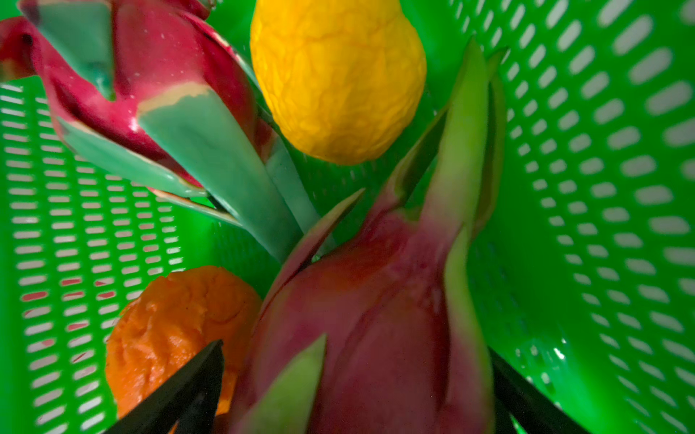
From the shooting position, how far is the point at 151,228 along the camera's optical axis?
0.530 feet

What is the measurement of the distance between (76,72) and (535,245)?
18.5cm

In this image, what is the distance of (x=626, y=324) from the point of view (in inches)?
3.09

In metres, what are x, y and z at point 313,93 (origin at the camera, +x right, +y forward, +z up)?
(-0.011, 0.079, 0.037)

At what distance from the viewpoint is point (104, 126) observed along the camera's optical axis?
0.305ft

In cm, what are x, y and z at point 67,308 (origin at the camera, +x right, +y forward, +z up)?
(-14.0, 12.2, -4.5)

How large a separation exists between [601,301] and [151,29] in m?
0.200

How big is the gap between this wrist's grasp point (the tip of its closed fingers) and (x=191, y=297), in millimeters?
74

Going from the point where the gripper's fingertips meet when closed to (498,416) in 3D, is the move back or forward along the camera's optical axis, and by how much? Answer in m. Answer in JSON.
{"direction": "back", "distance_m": 0.021}

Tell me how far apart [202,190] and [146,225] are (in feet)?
0.312

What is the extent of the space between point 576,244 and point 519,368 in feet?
0.198

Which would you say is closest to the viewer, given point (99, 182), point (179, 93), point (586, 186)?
point (586, 186)

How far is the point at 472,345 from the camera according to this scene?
0.062m

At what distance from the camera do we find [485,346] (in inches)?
2.56

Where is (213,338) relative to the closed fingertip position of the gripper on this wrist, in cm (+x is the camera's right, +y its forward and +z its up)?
(-5.7, 1.2, -0.1)

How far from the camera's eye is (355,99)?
8.1cm

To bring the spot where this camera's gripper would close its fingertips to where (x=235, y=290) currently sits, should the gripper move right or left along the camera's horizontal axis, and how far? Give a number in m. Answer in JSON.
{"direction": "left", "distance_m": 0.057}

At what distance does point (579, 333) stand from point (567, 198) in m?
0.054

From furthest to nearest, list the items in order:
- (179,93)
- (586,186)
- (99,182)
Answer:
1. (99,182)
2. (179,93)
3. (586,186)

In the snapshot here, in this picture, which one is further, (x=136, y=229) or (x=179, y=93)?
(x=136, y=229)

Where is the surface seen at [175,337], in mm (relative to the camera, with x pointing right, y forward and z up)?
(-70, 100, -48)

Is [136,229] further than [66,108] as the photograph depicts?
Yes

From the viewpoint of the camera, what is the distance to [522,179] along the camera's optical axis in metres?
0.102

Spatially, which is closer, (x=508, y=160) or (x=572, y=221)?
(x=572, y=221)

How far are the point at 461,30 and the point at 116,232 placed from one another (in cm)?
21.3

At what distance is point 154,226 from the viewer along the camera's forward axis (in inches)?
6.42

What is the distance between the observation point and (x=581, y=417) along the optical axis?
0.102 metres
